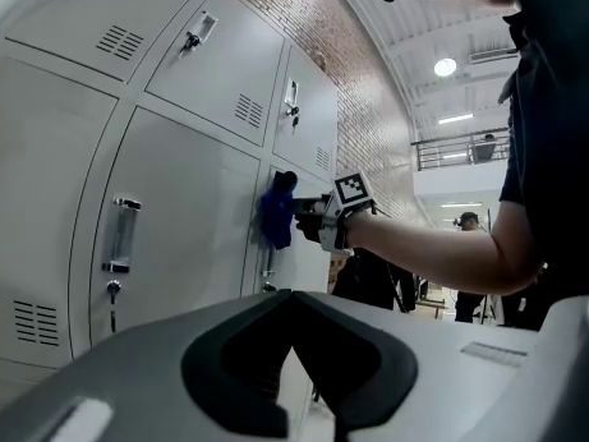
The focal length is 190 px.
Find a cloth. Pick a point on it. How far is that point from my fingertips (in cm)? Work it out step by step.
Where the fingertips would meet: pixel (304, 288), depth: about 11.0 cm
Cloth: pixel (276, 208), depth: about 40.8 cm
Forward = object depth - fingertip depth = 40.8 - 11.0 = 29.8 cm
Right of the fingertips: about -4.0 cm
Down from the fingertips: about -3.4 cm
Distance = sqrt(forward^2 + right^2 + down^2) = sqrt(29.8^2 + (-4.0)^2 + (-3.4)^2) = 30.3 cm
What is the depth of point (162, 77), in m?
0.27
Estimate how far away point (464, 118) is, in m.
4.08
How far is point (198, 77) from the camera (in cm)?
32.1
